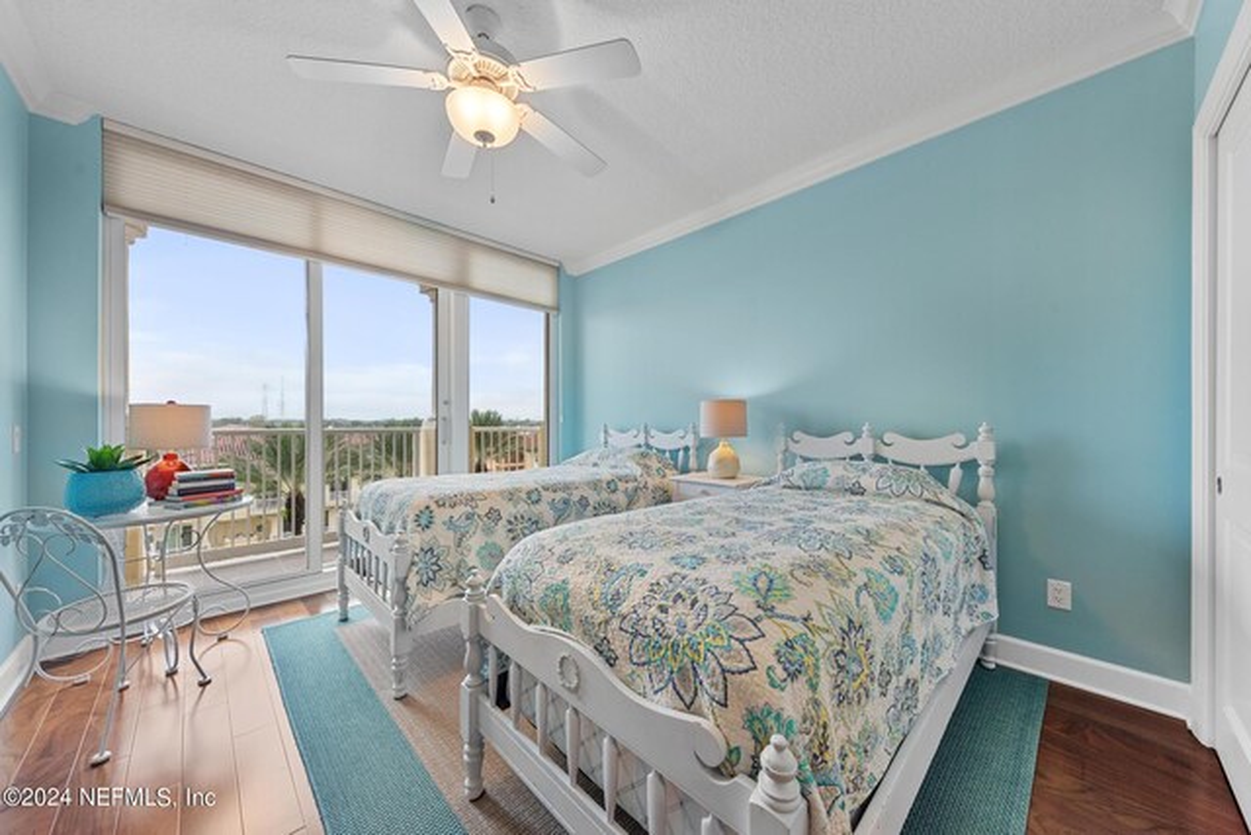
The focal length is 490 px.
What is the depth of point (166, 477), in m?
2.250
